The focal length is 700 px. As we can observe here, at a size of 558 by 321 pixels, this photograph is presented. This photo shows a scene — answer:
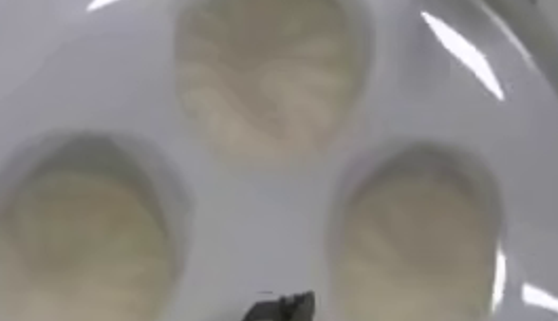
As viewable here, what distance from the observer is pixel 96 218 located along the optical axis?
32.9 centimetres

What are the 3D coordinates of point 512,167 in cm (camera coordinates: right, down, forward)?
(11.3, 0.4, 32.4)

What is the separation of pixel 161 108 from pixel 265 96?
4.6cm

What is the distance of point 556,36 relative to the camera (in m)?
0.326

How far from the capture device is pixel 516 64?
31.7cm

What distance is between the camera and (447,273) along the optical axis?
33.1 cm

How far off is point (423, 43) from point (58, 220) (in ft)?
0.593

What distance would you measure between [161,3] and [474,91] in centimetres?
14.7

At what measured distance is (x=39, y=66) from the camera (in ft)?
1.057

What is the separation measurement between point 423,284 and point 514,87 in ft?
0.341

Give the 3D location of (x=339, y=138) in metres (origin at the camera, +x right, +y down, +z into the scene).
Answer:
(0.029, -0.010, 0.328)

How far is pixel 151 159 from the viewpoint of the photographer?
1.083ft

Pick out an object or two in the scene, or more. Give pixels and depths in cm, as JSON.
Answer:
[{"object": "plate", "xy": [261, 189], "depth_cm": 33.1}]

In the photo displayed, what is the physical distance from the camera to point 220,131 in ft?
1.078

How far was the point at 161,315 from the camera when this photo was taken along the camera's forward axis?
33.6cm
